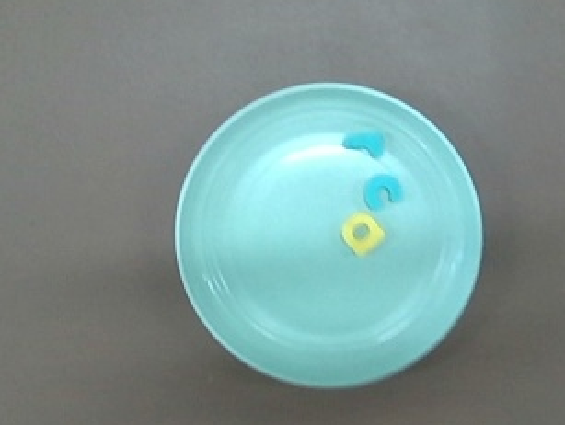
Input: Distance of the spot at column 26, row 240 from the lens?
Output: Maybe 19.5 in.
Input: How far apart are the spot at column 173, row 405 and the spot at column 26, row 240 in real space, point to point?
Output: Roughly 6.1 in.
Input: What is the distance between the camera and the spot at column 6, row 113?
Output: 19.2 in, roughly.
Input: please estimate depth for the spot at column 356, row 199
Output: It's about 18.6 in away.
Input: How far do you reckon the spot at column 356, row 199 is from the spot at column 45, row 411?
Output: About 10.7 in, straight-line.
